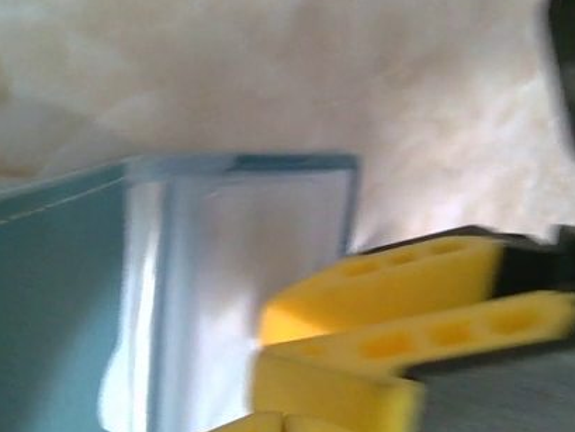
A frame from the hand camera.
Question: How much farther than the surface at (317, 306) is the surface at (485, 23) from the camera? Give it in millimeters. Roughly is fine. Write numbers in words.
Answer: one hundred four millimetres

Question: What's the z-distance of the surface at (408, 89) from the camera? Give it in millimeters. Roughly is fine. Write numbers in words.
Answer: two hundred ten millimetres

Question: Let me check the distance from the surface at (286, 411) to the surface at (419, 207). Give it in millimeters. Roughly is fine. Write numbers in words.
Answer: one hundred fifty-five millimetres

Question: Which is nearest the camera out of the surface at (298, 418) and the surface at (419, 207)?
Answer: the surface at (298, 418)

